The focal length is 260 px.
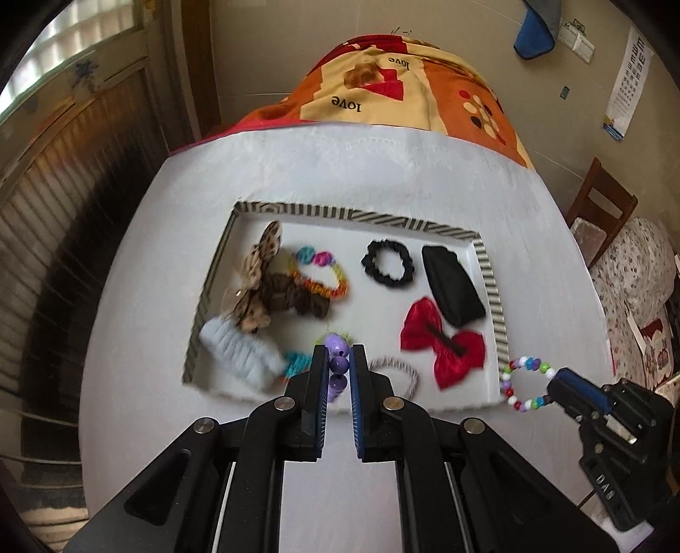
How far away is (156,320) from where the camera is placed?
24.7 cm

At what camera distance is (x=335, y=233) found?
331mm

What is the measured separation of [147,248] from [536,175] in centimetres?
74.7

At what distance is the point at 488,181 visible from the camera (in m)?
0.382

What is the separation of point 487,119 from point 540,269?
1.129 ft

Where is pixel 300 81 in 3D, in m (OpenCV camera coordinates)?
(-0.106, -0.542, 0.533)

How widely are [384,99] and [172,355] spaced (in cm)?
50.7

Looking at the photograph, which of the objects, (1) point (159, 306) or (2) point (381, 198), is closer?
(1) point (159, 306)

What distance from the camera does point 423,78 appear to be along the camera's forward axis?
0.426 m

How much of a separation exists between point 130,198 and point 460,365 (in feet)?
2.076

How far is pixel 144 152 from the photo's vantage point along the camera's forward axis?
390 millimetres

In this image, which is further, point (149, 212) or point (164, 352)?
point (149, 212)

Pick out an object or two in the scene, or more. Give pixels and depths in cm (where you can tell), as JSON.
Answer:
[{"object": "black pouch", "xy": [453, 287], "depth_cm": 27.7}, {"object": "leopard bow", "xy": [255, 266], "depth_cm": 26.2}, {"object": "red bow", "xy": [442, 345], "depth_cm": 25.8}, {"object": "black scrunchie", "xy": [388, 264], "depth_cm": 31.7}, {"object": "striped tray", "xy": [493, 289], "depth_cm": 28.1}, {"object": "purple bead bracelet", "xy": [339, 364]}]

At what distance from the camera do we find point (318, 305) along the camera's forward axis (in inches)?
10.39

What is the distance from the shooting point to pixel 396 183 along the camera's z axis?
35.8cm

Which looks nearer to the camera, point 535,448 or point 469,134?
point 535,448

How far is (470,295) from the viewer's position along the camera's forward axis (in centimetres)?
27.1

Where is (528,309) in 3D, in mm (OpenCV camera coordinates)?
(279, 35, 314)
